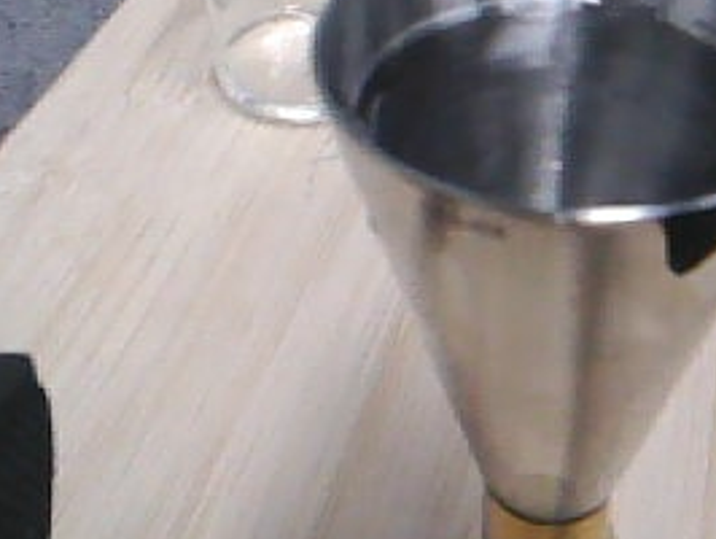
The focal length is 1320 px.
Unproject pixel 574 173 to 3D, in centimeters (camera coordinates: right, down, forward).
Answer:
(2.3, -1.0, 13.8)

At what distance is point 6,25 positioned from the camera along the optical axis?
355 mm

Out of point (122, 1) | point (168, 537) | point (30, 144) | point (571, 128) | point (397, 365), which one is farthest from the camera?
point (122, 1)

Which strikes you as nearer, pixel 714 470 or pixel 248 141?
pixel 714 470

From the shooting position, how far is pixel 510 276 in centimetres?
12.0

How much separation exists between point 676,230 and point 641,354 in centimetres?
2.1

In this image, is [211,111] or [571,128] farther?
[211,111]

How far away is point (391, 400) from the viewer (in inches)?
9.85

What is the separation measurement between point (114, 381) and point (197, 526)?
0.037m

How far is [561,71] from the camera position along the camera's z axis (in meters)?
0.144

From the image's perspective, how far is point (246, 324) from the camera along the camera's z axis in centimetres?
26.4

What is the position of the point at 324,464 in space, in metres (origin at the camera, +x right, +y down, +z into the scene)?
(-0.006, 0.033, 0.239)

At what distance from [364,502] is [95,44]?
6.08 inches

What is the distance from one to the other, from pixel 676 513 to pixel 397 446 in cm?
5.0

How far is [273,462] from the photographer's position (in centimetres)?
24.0

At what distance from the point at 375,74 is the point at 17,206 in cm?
17.0

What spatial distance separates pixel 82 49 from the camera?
1.132ft

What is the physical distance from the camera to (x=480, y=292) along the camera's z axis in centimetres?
12.4

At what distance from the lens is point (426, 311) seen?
137 millimetres

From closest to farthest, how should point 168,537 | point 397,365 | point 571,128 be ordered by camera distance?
point 571,128
point 168,537
point 397,365

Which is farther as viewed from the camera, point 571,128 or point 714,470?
point 714,470

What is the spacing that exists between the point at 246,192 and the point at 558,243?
0.601 ft

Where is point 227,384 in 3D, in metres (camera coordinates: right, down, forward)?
(-0.024, 0.021, 0.254)
